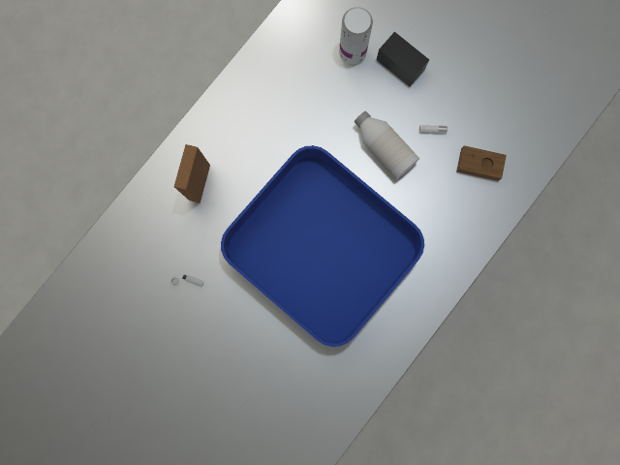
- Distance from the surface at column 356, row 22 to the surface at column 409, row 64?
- 13.9 cm
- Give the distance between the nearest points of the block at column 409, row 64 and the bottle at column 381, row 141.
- 9.2 cm
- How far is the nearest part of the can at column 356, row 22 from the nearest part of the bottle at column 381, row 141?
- 10.1 cm
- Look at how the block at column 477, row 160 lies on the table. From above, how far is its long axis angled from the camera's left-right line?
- 13°
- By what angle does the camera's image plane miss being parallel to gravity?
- 83°
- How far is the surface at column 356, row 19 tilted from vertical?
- 90°
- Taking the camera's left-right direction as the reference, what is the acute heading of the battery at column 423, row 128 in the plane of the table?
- 2°
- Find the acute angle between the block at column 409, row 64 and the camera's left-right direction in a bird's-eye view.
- 41°
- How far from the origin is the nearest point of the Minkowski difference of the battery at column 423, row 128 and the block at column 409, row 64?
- 7.8 cm
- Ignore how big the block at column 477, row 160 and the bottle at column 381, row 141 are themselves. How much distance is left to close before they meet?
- 7.5 cm
